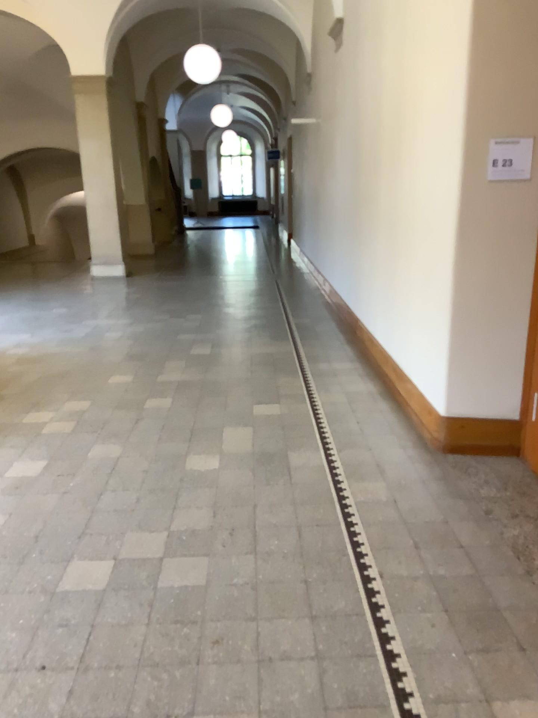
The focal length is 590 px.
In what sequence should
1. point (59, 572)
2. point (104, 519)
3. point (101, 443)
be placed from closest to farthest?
point (59, 572)
point (104, 519)
point (101, 443)

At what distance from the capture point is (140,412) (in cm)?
417

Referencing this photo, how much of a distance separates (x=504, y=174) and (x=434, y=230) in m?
0.50

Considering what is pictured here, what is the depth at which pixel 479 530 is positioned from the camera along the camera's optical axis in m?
2.69

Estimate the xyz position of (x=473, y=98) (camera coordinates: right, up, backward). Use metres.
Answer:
(1.04, 1.27, -2.98)

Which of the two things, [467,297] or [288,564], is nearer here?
[288,564]

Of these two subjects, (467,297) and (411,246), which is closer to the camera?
(467,297)

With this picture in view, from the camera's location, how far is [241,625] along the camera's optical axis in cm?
214

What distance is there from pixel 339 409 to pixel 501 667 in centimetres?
232

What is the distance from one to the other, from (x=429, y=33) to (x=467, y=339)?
6.17 feet

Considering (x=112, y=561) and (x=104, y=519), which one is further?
(x=104, y=519)

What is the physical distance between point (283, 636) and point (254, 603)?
0.21m

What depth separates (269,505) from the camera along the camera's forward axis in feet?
9.70

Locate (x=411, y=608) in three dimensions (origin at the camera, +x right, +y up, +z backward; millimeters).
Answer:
(540, -965, -2217)

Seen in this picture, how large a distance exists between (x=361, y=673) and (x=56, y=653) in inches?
40.7

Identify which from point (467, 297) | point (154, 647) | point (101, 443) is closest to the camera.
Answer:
point (154, 647)

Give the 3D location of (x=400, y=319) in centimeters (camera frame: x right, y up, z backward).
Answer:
(97, 23, -431)

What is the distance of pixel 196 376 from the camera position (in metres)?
4.91

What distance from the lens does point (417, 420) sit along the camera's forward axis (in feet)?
12.5

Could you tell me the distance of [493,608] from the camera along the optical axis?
7.23 ft

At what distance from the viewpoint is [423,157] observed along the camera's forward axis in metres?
3.72

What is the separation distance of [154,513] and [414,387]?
2.00m

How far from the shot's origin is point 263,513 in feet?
9.45
